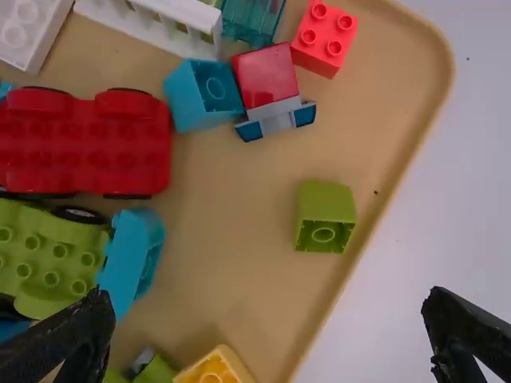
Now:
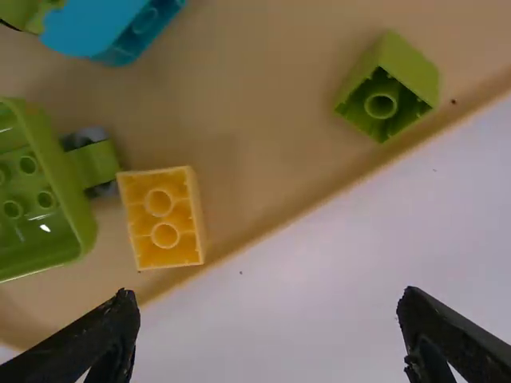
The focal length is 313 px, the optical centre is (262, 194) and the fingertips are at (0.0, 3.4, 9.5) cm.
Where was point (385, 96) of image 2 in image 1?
[323, 229]
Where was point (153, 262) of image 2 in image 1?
out of view
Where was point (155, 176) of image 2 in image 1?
[199, 366]
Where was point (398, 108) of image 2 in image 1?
[336, 232]
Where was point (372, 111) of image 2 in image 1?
[320, 238]
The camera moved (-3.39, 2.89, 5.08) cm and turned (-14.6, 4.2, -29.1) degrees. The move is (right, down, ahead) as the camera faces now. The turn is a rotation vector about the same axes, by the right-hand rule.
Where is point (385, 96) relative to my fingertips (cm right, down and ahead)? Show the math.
Match in image 1: (323, 229)
Lens distortion: small
Corrected for the turn = (323, 229) rotated by (14.6, -4.2, 29.1) degrees = (295, 171)
Parallax in x = 295 - 385 = -90 px
Pixels from centre = 295 - 262 = 33 px
Depth = (focal length · move right - pixels from centre · move ahead) / parallax = (313 · (-3.39) - 33 · 5.08) / (-90) = (-1061.07 - 167.64) / (-90) = -1228.71 / (-90) = 13.7 cm
Right of the camera = (x - centre x) · depth / focal length = (385 - 262) · 13.7 / 313 = 5.4 cm
Down from the camera = (y - centre y) · depth / focal length = (96 - 194) · 13.7 / 313 = -4.3 cm
From the fingertips = (right, down, depth) - fingertips = (5.4, -4.3, 13.7) - (0.0, 3.4, 9.5) = (5.4, -7.7, 4.2) cm
Between the fingers? no
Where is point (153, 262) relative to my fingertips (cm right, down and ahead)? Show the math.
Match in image 1: out of view, so can't triangulate
Estimated depth ≈ 15.2 cm
Right of the camera = (x - centre x) · depth / focal length = (153 - 262) · 15.2 / 313 = -5.3 cm
Down from the camera = (y - centre y) · depth / focal length = (262 - 194) · 15.2 / 313 = 3.3 cm
From the fingertips = (right, down, depth) - fingertips = (-5.3, 3.3, 15.2) - (0.0, 3.4, 9.5) = (-5.3, -0.1, 5.7) cm
Between the fingers? no
